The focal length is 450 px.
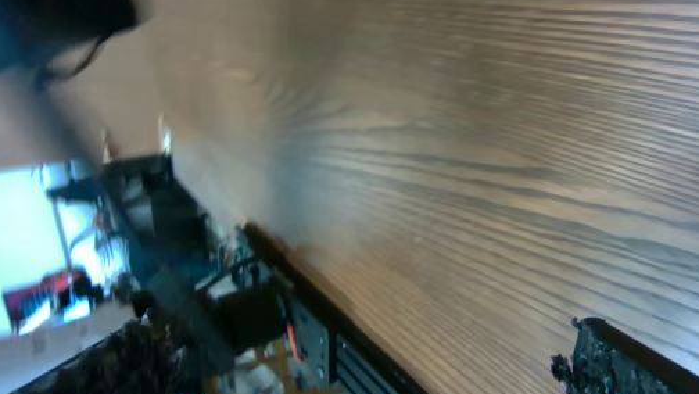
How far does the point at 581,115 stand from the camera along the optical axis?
197 millimetres

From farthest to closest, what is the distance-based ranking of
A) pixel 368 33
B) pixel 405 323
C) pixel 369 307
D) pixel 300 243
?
pixel 300 243 > pixel 369 307 > pixel 405 323 > pixel 368 33

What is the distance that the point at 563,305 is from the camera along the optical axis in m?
0.23

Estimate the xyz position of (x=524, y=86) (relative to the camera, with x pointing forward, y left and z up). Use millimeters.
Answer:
(219, -89, 56)

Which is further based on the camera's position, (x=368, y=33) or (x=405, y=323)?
(x=405, y=323)

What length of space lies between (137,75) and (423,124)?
0.74m

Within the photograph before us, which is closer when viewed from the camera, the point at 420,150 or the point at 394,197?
the point at 420,150

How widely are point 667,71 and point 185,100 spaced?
72.3 cm

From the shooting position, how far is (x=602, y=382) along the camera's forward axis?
0.08 metres

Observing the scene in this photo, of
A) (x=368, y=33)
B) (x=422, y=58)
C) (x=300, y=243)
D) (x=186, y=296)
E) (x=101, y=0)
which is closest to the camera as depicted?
(x=101, y=0)

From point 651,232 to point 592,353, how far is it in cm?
12.8

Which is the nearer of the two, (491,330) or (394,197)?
(491,330)

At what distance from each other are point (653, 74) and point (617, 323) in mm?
116

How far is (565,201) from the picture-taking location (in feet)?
0.71

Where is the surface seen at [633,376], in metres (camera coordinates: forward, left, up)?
(0.072, -0.047, -0.030)

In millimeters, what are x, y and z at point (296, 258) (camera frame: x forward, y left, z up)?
(511, 58, -68)

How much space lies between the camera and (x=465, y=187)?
10.60 inches

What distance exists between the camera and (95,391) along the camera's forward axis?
7.2 centimetres

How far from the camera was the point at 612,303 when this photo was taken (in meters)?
0.21

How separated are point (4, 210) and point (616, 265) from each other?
397.3cm

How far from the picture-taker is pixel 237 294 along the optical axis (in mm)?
469

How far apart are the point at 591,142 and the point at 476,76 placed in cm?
7.4

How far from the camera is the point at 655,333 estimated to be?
0.630ft
